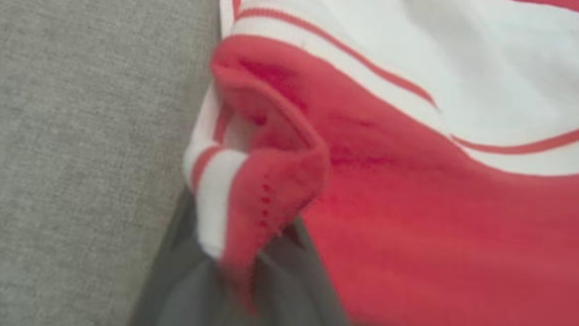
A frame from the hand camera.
Q1. So is the point at (113, 246) further from the camera than 300 millimeters, would you say?
1: No
2: Yes
A1. 1

Q2. For this image, determine the depth of the point at (464, 174).
1: 135 millimeters
2: 62 millimeters
A2. 1

Q3. From this vantage point, how far off is the point at (30, 309)?
1: 48 millimeters
2: 103 millimeters
3: 218 millimeters
4: 463 millimeters
A3. 2

Q4. Along the viewing direction, how far away is the point at (77, 303)?
1: 106 millimeters
2: 230 millimeters
A4. 1

Q5. The point at (113, 246) is how far from the point at (3, 58)?
1: 106 millimeters
2: 177 millimeters
3: 63 millimeters
4: 296 millimeters
A5. 3

